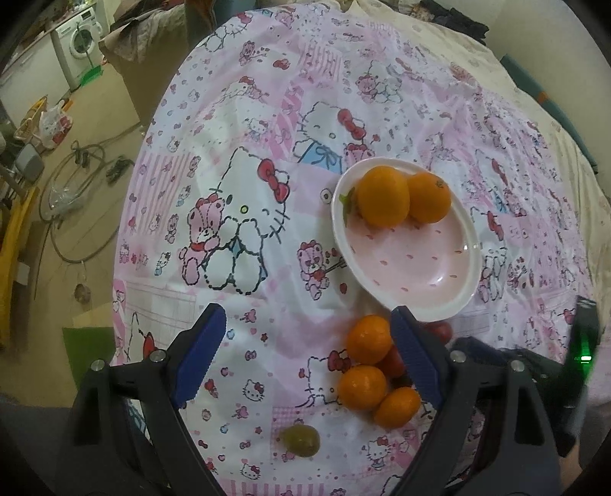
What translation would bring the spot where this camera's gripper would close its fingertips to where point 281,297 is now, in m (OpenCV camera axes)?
(-0.020, 0.008, 0.058)

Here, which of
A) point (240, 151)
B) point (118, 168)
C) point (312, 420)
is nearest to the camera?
point (312, 420)

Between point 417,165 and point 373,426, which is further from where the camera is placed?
point 417,165

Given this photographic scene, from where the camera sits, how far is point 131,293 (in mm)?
192

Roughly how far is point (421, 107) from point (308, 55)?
9.20 inches

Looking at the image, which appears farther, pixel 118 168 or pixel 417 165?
pixel 118 168

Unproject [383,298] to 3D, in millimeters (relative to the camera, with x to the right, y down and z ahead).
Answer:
(66, 47, 193)

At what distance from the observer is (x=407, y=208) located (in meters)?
0.22

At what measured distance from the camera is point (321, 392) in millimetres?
172

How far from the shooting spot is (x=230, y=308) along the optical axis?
174 millimetres

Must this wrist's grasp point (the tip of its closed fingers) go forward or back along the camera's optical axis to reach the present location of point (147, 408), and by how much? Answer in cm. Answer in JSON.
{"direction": "back", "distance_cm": 8.8}

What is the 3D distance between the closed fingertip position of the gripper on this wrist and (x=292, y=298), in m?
0.06

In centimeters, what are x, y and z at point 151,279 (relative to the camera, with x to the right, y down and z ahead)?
(-14.3, 3.2, 18.1)

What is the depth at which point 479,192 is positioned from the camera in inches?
11.50

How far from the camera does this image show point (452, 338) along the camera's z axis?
0.688 ft

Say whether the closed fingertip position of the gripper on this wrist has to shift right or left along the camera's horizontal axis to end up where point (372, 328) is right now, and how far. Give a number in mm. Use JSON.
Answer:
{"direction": "right", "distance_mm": 53}

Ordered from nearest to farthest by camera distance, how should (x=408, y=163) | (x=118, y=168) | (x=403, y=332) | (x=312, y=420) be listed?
(x=403, y=332) → (x=312, y=420) → (x=408, y=163) → (x=118, y=168)

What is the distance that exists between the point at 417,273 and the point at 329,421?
6.92 inches

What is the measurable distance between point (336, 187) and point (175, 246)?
16.5 centimetres

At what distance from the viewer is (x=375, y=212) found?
0.712 feet

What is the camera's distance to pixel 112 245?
2.120 ft

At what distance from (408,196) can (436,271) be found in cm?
9.4

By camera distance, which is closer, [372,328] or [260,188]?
[372,328]

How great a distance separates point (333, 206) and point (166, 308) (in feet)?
0.58

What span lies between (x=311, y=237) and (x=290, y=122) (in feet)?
0.50

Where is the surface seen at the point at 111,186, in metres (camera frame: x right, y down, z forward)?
(-0.820, -0.243, 0.710)

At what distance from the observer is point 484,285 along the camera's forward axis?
23.3cm
